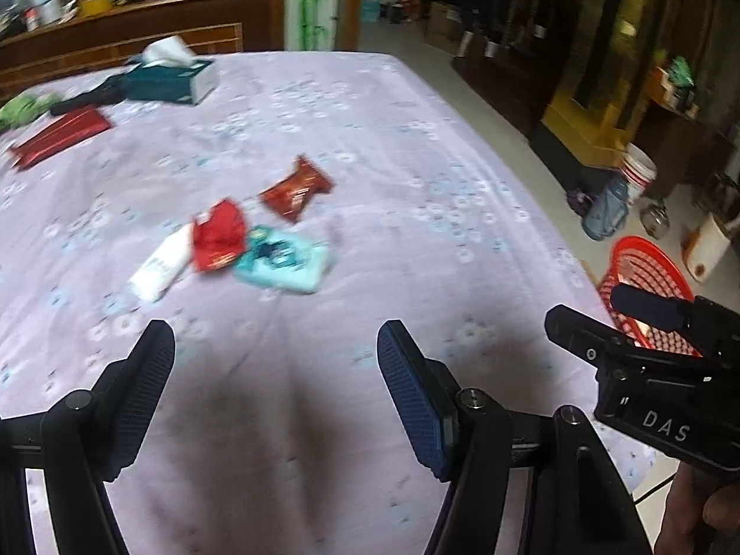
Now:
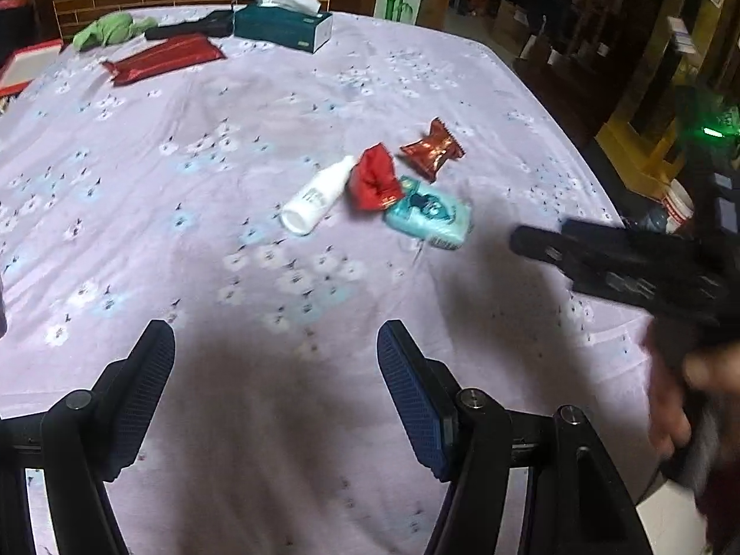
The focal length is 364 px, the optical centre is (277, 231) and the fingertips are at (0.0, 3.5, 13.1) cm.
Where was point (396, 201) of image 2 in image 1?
[237, 256]
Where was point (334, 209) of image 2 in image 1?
[187, 271]
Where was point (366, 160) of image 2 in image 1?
[211, 217]
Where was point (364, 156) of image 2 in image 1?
[211, 213]
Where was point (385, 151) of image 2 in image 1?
[232, 204]
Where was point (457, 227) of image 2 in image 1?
[308, 272]
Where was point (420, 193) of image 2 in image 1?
[270, 241]
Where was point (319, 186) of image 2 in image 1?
[161, 253]
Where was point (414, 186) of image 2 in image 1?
[266, 235]
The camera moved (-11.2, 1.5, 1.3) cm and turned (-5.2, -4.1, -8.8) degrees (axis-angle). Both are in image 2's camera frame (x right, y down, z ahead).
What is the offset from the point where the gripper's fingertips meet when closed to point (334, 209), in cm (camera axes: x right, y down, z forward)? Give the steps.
Match in image 1: (187, 271)
Lens distortion: small
With the camera's turn undone = (187, 271) rotated by (5.2, 4.1, 8.8) degrees = (212, 226)
Shift in x = 212 - 334 = -122 px
Pixels from centre = 212 - 277 = -65 px
Depth = (focal length * move right - pixels from centre * move ahead) / shift = (364 * (-11.2) - (-65) * 1.3) / (-122) = (-4076.8 - (-84.5)) / (-122) = -3992.3 / (-122) = 32.7 cm
Right of the camera = (x - centre x) * depth / focal length = (334 - 277) * 32.7 / 364 = 5.1 cm
Down from the camera = (y - centre y) * depth / focal length = (209 - 231) * 32.7 / 364 = -2.0 cm
Offset = (right, down, depth) - fingertips = (5.1, -2.0, 32.7) - (0.0, 3.5, 13.1) = (5.1, -5.5, 19.6) cm
Between the fingers? no
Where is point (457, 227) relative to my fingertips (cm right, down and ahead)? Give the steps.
Match in image 1: (308, 272)
Lens distortion: too large to triangulate
Depth: about 28.5 cm
Right of the camera: about 15.5 cm
Down from the camera: about -0.3 cm
Offset = (right, down, depth) - fingertips = (15.5, -0.3, 28.5) - (0.0, 3.5, 13.1) = (15.5, -3.8, 15.4) cm
Between the fingers? no
